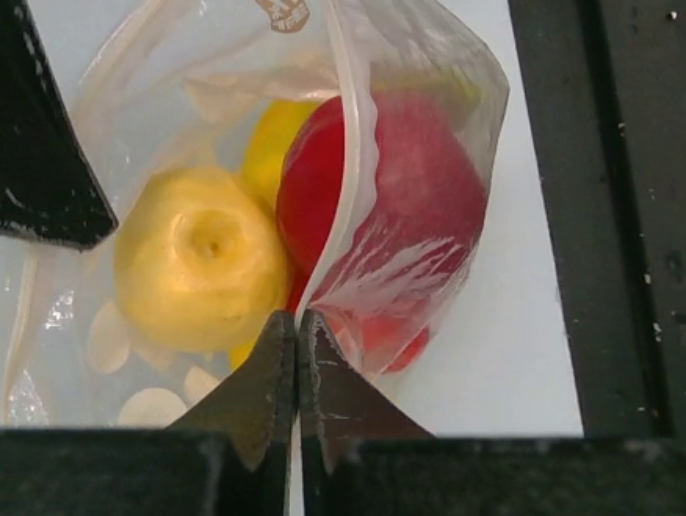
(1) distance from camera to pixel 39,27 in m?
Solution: It's 0.393 meters away.
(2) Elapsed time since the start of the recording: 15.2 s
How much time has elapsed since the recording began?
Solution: A total of 15.2 seconds has elapsed since the recording began.
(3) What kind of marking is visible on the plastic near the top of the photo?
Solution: A small brown printed emblem
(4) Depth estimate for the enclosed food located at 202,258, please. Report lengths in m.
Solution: The camera is 0.221 meters from the enclosed food located at 202,258.
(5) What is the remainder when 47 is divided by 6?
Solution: The remainder is 5
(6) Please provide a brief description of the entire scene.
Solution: A dark gripper is positioned at the edge of a translucent plastic bag containing rounded yellow and red items that resemble fruit. The bag rests on a pale surface, with a dark, grooved structure visible along the right side.
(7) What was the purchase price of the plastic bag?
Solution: The price of the bag cannot be determined from the photo.
